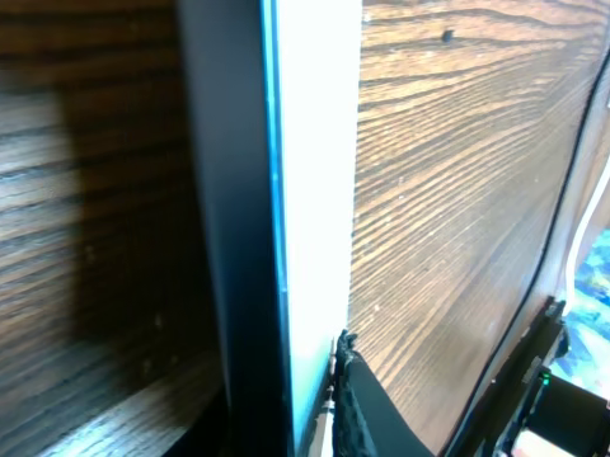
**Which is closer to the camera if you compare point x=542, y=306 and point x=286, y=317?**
point x=286, y=317

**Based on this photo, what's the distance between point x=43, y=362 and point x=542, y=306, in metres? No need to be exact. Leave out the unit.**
0.54

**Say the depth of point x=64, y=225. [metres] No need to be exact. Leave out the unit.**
0.07

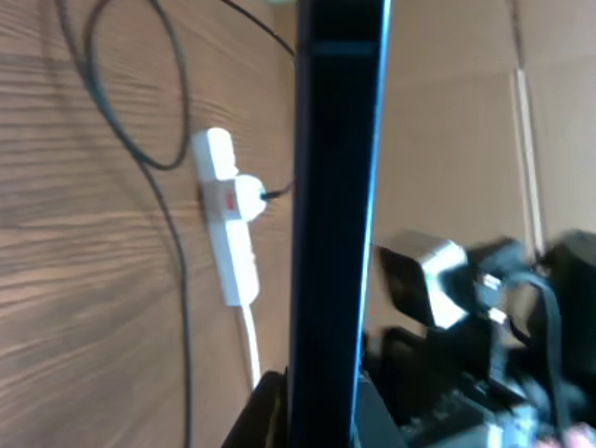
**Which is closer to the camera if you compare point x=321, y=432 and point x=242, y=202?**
point x=321, y=432

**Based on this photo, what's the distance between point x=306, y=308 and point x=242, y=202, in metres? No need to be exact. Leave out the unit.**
0.46

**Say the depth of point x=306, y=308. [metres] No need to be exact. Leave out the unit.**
0.06

